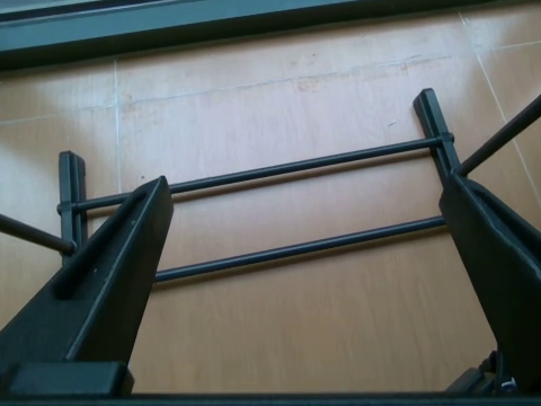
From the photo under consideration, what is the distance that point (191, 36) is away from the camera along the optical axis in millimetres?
803

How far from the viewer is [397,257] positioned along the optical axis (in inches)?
26.13

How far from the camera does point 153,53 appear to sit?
0.81m

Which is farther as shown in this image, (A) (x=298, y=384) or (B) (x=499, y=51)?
(B) (x=499, y=51)

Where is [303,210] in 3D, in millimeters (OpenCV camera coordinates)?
(61, 13, 667)

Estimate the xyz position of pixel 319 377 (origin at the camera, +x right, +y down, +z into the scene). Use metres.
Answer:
(0.079, 0.279, 0.584)

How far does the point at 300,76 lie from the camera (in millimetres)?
790

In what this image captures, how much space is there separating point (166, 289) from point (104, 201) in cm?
19.5

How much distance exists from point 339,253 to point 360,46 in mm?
473

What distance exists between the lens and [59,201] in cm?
68.9

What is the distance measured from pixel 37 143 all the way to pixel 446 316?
841mm

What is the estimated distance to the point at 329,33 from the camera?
829 mm

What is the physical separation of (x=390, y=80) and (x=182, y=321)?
0.64 metres

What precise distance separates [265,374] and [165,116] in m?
0.53

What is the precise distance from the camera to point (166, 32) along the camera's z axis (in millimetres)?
784

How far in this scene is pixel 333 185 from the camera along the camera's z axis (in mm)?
693

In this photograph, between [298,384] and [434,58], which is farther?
[434,58]

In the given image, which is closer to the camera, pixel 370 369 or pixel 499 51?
pixel 370 369

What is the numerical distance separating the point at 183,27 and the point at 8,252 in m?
0.55

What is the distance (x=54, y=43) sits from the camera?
0.75m

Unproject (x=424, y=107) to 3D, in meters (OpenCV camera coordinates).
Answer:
(0.311, -0.193, 0.733)
